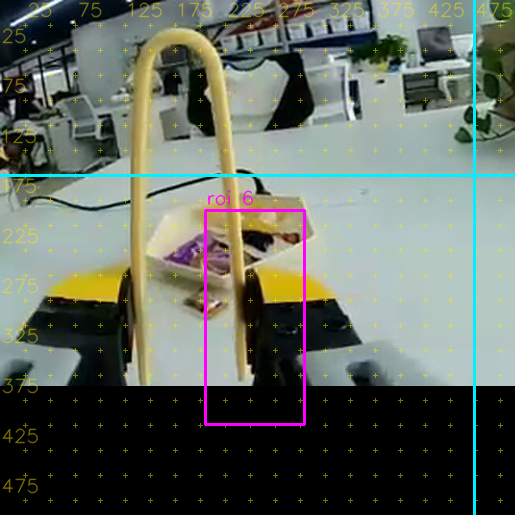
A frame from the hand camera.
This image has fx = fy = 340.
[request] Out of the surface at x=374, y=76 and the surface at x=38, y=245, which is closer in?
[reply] The surface at x=38, y=245
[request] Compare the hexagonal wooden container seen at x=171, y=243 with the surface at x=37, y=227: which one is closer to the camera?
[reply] The hexagonal wooden container seen at x=171, y=243
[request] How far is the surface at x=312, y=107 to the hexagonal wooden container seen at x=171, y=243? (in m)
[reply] 0.84 meters
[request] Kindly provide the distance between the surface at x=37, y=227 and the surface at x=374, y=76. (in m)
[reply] 2.63 meters
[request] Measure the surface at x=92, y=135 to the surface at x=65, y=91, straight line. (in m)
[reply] 1.99 meters
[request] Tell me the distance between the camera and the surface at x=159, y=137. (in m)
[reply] 3.63 meters
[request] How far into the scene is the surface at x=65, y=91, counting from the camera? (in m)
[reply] 4.65 meters
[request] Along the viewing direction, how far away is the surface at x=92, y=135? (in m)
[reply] 3.45 meters
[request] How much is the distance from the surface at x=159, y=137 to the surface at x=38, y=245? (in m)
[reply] 3.33 meters
